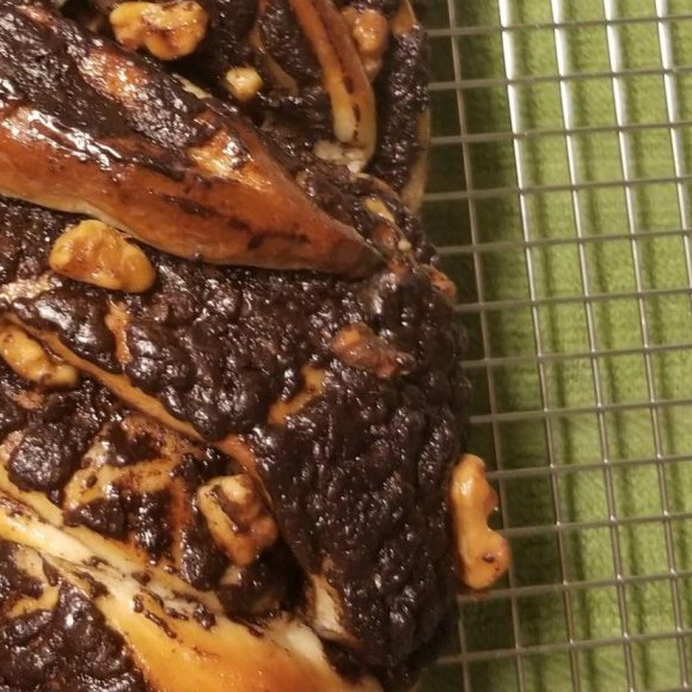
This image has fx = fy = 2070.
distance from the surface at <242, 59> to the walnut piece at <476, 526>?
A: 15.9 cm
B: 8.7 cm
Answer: B
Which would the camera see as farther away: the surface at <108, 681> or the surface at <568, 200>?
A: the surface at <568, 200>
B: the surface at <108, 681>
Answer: A
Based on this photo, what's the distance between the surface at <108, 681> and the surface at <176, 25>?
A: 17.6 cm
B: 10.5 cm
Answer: B
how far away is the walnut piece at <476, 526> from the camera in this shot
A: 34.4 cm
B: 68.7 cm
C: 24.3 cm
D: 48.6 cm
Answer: A
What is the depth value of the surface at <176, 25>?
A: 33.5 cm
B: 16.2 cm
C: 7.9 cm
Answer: A
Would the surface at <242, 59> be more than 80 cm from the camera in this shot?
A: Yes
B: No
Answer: B
